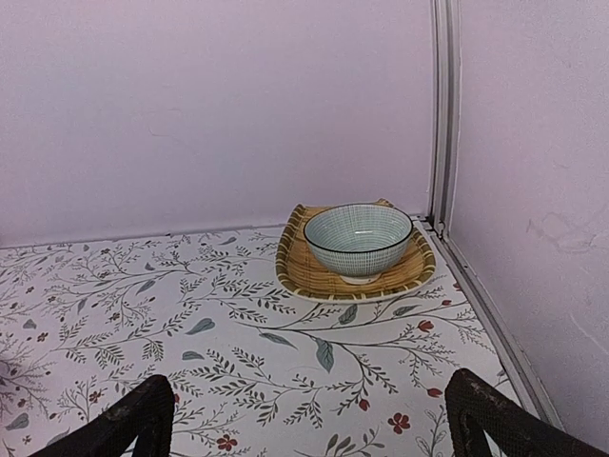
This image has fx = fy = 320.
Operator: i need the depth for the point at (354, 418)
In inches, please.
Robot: around 8.2 in
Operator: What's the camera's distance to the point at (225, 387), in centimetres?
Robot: around 24.1 cm
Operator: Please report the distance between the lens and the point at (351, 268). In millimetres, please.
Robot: around 291 mm
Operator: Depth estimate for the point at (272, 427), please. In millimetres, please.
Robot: around 208 mm
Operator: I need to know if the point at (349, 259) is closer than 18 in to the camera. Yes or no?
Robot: yes
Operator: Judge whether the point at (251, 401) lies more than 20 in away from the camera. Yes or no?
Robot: no
